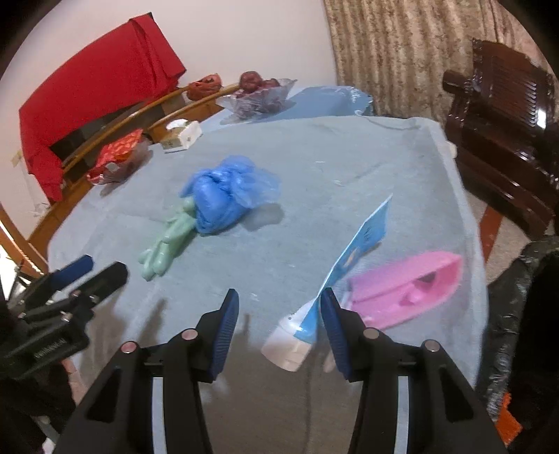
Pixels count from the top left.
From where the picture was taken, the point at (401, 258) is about 16 centimeters away.
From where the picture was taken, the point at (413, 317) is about 12 centimeters away.
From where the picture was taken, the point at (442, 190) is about 18 centimeters away.
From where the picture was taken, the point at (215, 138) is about 50 centimeters away.
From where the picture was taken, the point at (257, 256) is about 20 centimeters away.
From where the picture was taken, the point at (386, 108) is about 170 centimeters away.
